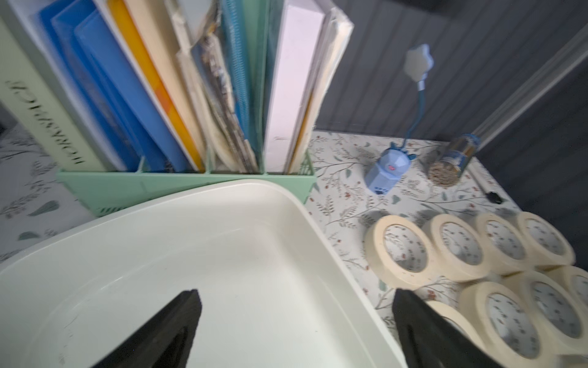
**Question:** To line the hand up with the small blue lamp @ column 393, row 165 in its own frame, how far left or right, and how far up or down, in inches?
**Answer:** 7.7 in right, then 2.6 in down

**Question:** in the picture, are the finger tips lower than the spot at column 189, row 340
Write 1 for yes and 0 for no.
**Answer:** 0

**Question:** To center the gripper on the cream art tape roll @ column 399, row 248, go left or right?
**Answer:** Right

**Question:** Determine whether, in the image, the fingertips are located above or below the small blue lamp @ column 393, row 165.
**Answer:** Below

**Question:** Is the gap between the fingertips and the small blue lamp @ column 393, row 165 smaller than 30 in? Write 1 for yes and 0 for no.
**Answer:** 1

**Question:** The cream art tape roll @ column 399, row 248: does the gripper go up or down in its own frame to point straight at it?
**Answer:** Down

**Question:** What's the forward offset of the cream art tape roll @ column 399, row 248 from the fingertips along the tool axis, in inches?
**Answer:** Approx. 9.2 in

